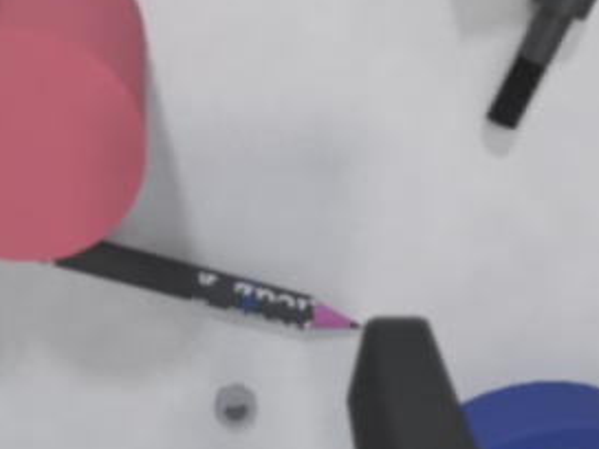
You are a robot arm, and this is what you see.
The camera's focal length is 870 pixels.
Give me the depth of the cylinder near (27, 108). In centimetres, please. Answer in a sentence. -> From the lens, the cylinder near (27, 108) is about 16.0 centimeters away.
Is it more than 63 centimeters from the camera to the marker near (203, 287)? -> No
From where this photo was taken, how far away is the nut near (241, 412), in centimetres? Answer in a sentence. -> In camera coordinates, the nut near (241, 412) has a depth of 29.9 centimeters.
Please report the distance between the lens and the bolt near (540, 45). In centimetres, please. Answer in a sentence. -> From the look of it, the bolt near (540, 45) is 24.0 centimeters from the camera.
Is the spot at pixel (489, 117) less than 10 centimeters away from where the picture was taken? -> No
What depth does the camera see the spot at pixel (232, 274) at, in centimetres? Answer in a sentence. -> The z-distance from the camera to the spot at pixel (232, 274) is 27.4 centimeters.
Where along the depth axis is the spot at pixel (208, 157), counting from the camera, in centimetres? Answer in a sentence. -> The spot at pixel (208, 157) has a depth from the camera of 25.3 centimeters.
How far does the spot at pixel (170, 392) lie from the point of view of this shot, in centimetres? Answer in a sentence. -> The spot at pixel (170, 392) lies at roughly 29.4 centimeters from the camera.
